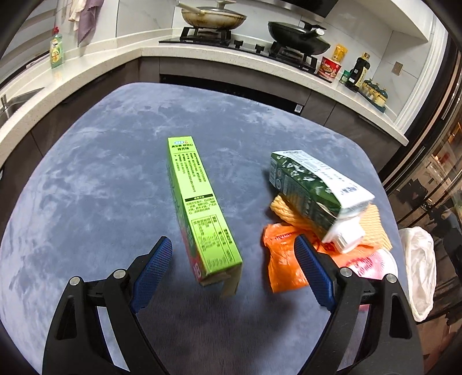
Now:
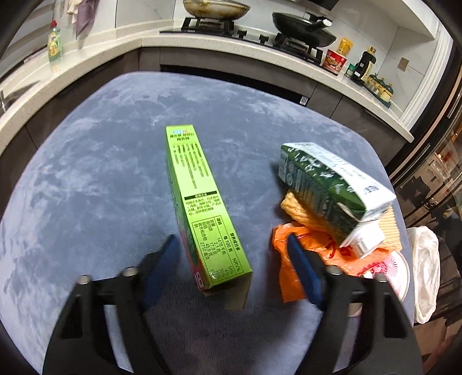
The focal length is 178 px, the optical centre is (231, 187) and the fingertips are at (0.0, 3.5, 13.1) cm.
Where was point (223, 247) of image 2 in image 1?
[217, 240]
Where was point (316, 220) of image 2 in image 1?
[302, 219]
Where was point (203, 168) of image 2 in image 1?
[201, 174]
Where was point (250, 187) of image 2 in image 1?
[244, 191]
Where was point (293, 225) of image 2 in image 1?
[282, 224]
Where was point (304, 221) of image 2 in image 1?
[291, 220]
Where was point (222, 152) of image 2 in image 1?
[218, 160]
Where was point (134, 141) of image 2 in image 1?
[138, 149]
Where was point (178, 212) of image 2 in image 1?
[179, 213]
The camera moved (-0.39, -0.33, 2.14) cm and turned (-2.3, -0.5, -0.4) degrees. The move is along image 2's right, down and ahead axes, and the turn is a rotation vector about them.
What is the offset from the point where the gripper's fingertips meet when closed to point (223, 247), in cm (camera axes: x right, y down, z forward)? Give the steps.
In image 1: (217, 240)
Lens distortion: small
Corrected for the turn = (217, 240) rotated by (2.3, 0.5, 0.4) degrees = (218, 232)
Parallax in y = 232 - 247 = -15 px
Pixels from centre = 232 - 187 = 45 px
Depth = (focal length × move down - pixels from centre × move ahead) / parallax = (178 × (-0.33) - 45 × 2.14) / (-15) = (-58.74 - 96.3) / (-15) = -155.04 / (-15) = 10.3 cm
Right of the camera = (x - centre x) × depth / focal length = (223 - 231) × 10.3 / 178 = -0.5 cm
Down from the camera = (y - centre y) × depth / focal length = (247 - 187) × 10.3 / 178 = 3.5 cm
From the fingertips = (right, down, depth) - fingertips = (-0.5, 3.5, 10.3) - (0.0, 3.5, 13.1) = (-0.5, 0.0, -2.8) cm
Would the fingertips close on that exact spot? maybe
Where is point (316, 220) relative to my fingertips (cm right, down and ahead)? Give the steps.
In image 1: (302, 219)
Lens distortion: too large to triangulate
Estimated depth ≈ 13.7 cm
Right of the camera ≈ 7.2 cm
Down from the camera ≈ 2.8 cm
From the fingertips = (right, down, depth) - fingertips = (7.2, 2.8, 13.7) - (0.0, 3.5, 13.1) = (7.2, -0.7, 0.6) cm
Would the fingertips close on that exact spot? no
